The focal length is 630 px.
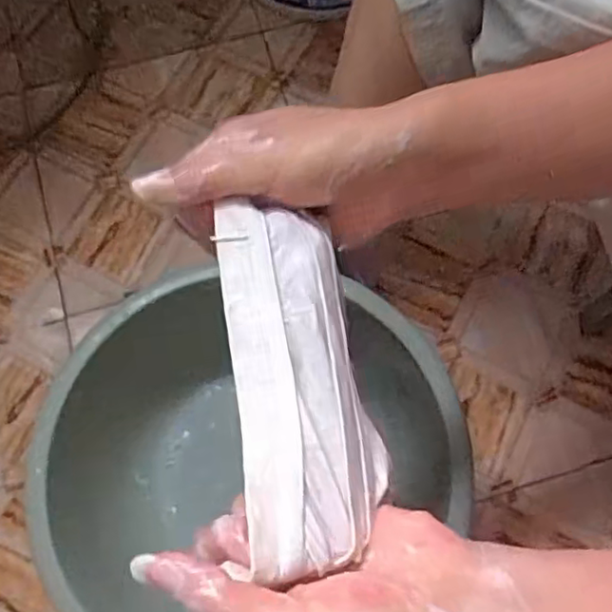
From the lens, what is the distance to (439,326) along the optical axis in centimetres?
67.1

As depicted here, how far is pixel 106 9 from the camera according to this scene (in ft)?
2.653

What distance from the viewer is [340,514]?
0.837 feet

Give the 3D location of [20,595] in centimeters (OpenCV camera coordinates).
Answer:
(-26.3, 26.7, 58.3)

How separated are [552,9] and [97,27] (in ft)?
2.037

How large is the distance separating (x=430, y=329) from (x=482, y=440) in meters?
0.124

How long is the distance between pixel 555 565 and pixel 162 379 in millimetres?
444

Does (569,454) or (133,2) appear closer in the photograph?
(569,454)

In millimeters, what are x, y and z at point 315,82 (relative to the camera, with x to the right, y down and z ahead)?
(12, -275, 779)

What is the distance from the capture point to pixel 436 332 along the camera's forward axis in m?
0.668

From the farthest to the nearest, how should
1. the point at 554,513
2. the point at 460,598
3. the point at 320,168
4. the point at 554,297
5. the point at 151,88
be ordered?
the point at 151,88
the point at 554,297
the point at 554,513
the point at 320,168
the point at 460,598

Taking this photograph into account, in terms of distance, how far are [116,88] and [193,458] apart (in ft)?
1.495

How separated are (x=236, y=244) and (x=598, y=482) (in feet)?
1.624

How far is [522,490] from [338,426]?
41.5 centimetres

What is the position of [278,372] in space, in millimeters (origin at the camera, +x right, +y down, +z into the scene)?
(-11, 28, 267)

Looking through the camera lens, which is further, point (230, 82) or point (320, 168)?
point (230, 82)

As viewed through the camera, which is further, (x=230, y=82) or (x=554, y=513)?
(x=230, y=82)

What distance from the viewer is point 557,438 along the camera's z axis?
24.85 inches

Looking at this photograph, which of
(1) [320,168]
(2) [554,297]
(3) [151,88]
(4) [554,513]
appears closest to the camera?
(1) [320,168]

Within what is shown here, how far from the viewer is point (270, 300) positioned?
0.277m

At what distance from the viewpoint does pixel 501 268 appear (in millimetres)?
682

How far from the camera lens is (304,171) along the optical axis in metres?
0.279

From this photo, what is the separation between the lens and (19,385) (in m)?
0.648
